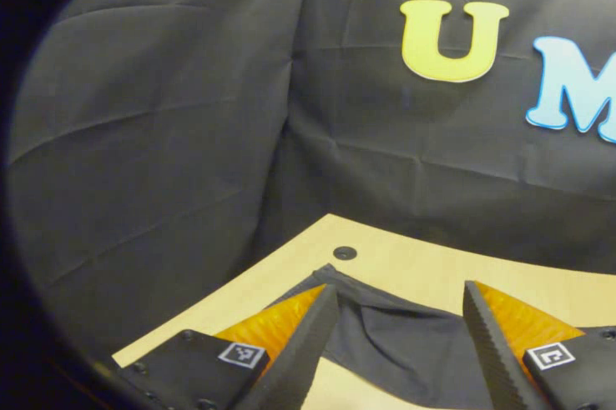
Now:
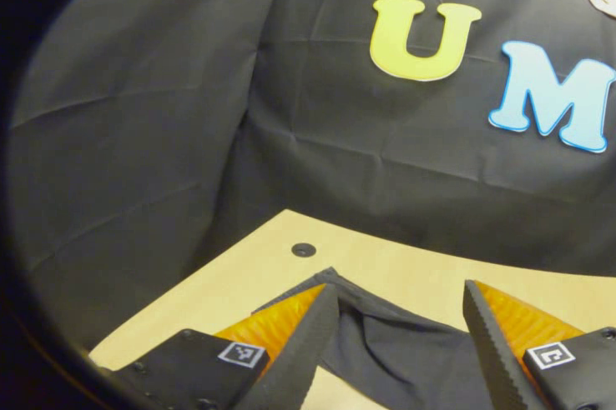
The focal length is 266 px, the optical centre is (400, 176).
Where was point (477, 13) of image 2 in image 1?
[504, 10]
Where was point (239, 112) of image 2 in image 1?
[280, 121]
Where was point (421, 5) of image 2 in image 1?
[447, 5]
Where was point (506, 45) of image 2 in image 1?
[537, 41]
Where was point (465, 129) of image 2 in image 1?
[503, 129]
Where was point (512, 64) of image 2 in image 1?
[545, 60]
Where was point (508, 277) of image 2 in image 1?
[546, 278]
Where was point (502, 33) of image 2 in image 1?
[532, 29]
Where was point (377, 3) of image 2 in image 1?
[404, 6]
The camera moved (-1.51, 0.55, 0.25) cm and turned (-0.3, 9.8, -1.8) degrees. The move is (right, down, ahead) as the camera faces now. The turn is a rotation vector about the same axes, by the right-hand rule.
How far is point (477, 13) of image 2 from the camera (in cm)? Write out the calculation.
Match in image 1: (504, 10)
Lens distortion: too large to triangulate
Depth by eye ≈ 64.6 cm
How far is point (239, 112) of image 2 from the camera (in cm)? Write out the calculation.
Match in image 1: (280, 121)
Lens distortion: too large to triangulate
Depth by eye ≈ 102.6 cm
